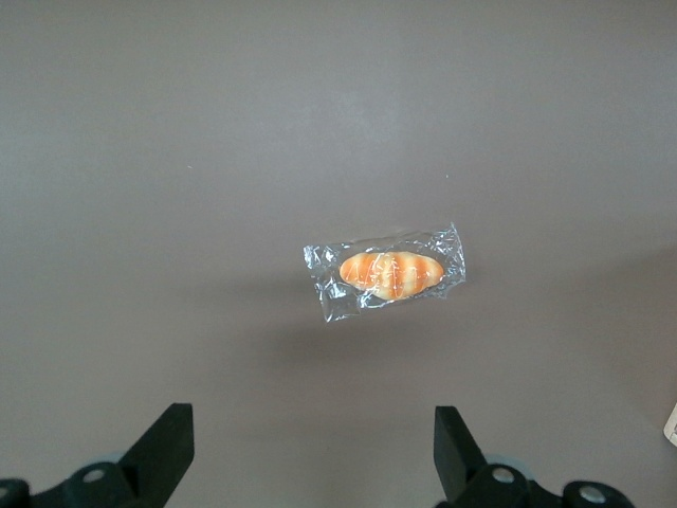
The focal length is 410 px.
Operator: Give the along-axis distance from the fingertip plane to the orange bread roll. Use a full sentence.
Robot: Measured along the approach axis, the fingertips are short of the orange bread roll by 37.1 cm.
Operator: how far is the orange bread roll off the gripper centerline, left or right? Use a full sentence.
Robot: In the left-right direction, the orange bread roll is displaced from the claw by 8.5 cm to the right.
